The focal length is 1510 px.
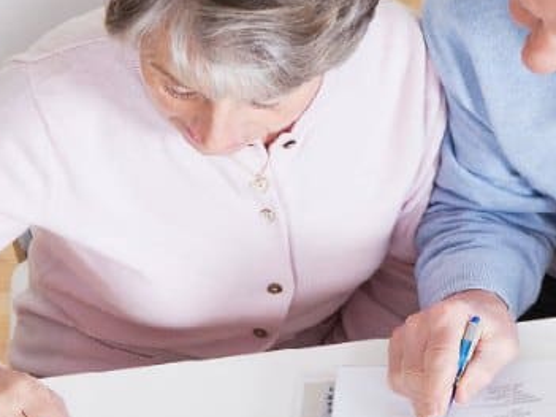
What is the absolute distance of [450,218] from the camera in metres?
1.77

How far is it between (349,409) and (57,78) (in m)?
0.48

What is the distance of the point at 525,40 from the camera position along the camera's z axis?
1.61 m

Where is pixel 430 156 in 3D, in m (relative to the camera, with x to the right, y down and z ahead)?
(0.18, -0.06, 1.76)

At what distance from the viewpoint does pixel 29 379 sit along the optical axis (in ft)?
5.10

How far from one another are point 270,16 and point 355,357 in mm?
392

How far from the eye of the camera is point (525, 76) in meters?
1.63

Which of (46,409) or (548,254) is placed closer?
(46,409)

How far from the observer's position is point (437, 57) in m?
1.69

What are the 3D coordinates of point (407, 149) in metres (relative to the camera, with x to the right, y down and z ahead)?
(0.15, -0.07, 1.73)

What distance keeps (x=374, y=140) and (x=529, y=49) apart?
273mm

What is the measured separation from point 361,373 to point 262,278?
30 cm

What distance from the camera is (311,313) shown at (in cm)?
189

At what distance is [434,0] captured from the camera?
5.51 feet

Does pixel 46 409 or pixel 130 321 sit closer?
pixel 46 409

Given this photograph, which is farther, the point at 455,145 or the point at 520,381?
the point at 455,145

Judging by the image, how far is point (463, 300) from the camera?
1.60 meters

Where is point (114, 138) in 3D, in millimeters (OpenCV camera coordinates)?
(-174, -75, 1667)

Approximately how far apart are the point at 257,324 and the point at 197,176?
254 mm

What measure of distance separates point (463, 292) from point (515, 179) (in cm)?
19

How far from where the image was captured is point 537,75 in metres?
1.63
